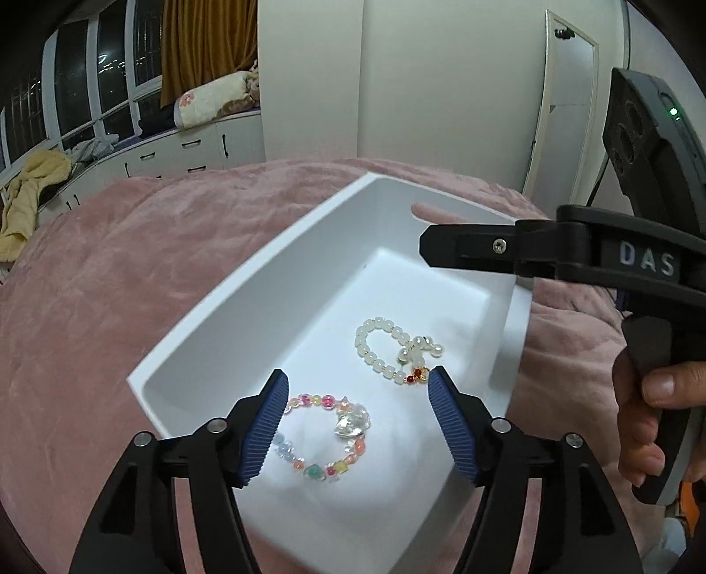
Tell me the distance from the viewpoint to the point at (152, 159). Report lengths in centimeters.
113.3 centimeters
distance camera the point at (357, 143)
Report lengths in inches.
36.9 inches
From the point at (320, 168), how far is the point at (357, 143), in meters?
0.603 meters
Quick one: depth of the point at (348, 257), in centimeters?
27.7 centimeters
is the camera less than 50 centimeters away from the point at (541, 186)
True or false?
false
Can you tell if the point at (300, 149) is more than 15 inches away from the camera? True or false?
true
